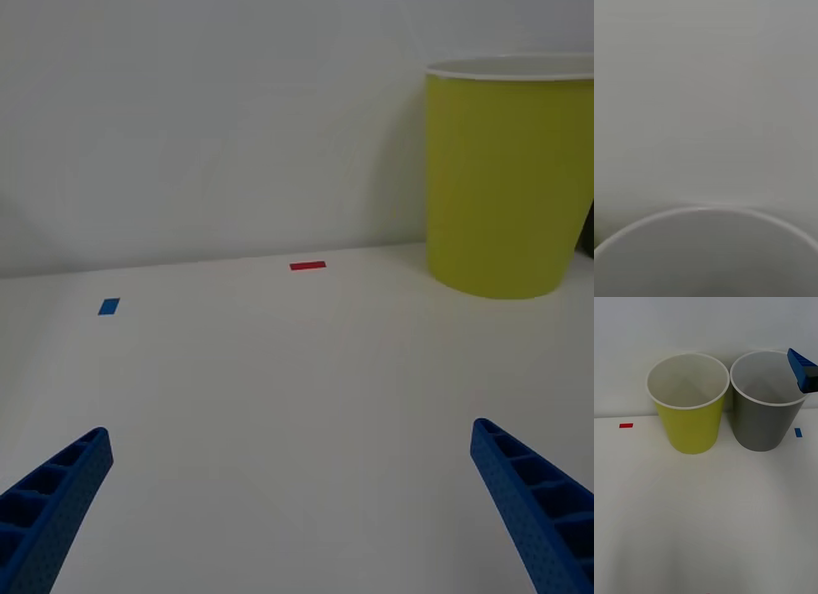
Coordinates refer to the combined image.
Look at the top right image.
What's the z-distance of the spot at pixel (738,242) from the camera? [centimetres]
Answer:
40.7 centimeters
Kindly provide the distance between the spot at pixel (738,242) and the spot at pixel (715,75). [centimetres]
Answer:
15.5 centimeters
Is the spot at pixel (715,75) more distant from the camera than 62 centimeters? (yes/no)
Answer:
no
